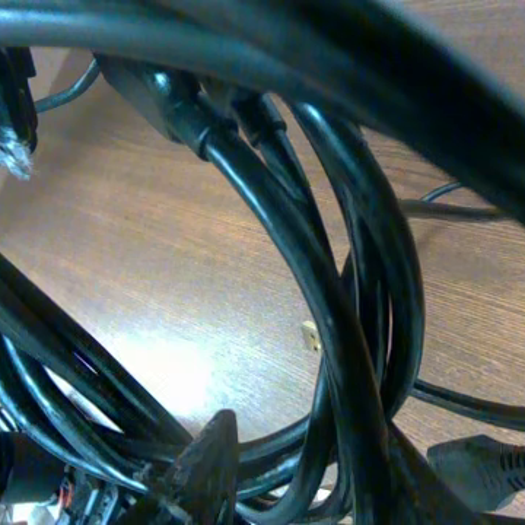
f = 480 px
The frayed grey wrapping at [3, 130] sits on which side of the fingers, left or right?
left
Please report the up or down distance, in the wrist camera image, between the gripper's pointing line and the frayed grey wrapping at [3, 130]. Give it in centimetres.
up by 6.0
